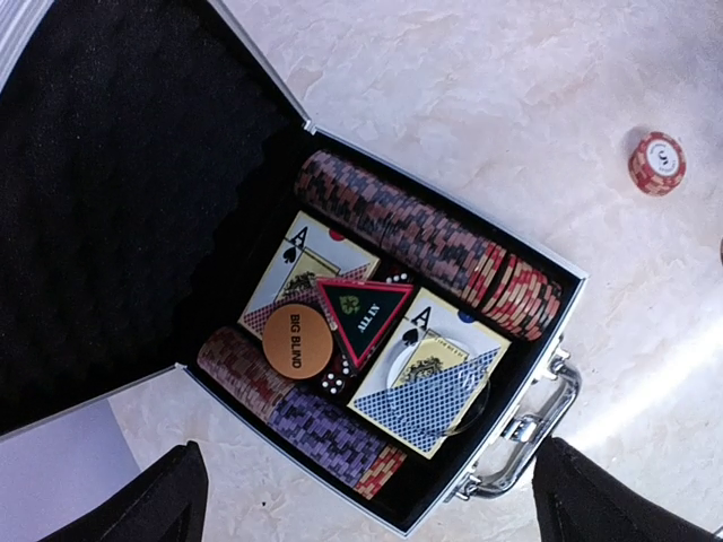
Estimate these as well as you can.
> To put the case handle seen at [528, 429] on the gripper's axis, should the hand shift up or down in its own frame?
down
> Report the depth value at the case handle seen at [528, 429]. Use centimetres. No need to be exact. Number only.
23
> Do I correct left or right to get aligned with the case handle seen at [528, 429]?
right
